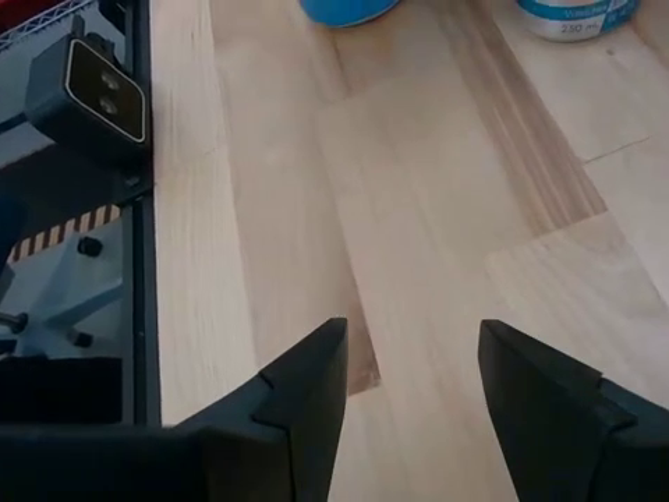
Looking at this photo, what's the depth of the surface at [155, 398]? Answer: about 19 cm
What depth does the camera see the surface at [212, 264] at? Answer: about 20 cm
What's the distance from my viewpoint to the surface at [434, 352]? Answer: about 15 cm
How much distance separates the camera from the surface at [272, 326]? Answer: about 18 cm
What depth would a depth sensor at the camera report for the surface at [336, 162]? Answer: about 20 cm
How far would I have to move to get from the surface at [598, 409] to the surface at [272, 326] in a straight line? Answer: about 14 cm
